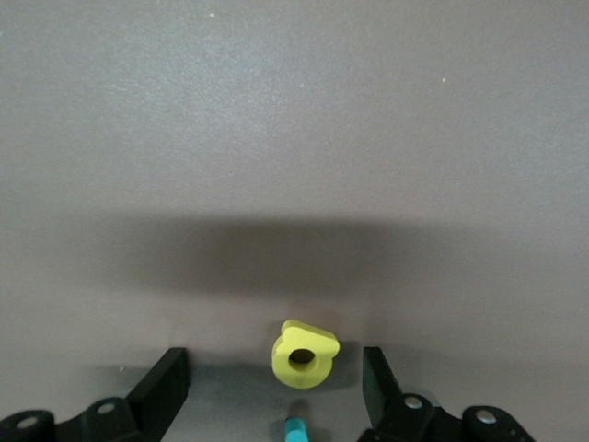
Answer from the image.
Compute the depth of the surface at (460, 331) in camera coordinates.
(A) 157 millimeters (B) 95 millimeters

A

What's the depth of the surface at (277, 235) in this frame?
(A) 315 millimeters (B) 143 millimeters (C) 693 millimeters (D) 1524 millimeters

B

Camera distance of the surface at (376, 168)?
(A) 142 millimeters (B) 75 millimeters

A

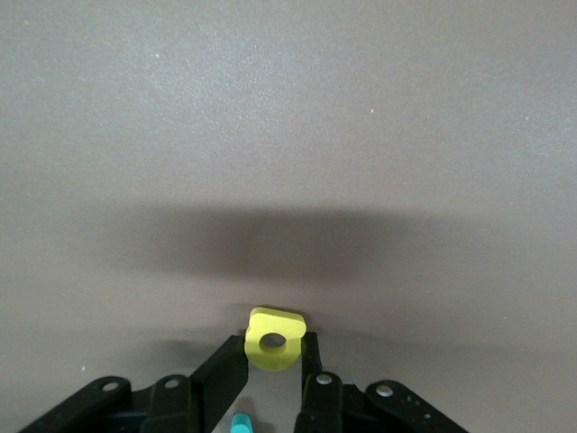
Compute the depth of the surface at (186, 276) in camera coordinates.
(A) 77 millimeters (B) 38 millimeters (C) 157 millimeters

C

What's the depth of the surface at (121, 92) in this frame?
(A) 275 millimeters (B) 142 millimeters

B

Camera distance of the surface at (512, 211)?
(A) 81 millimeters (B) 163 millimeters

B

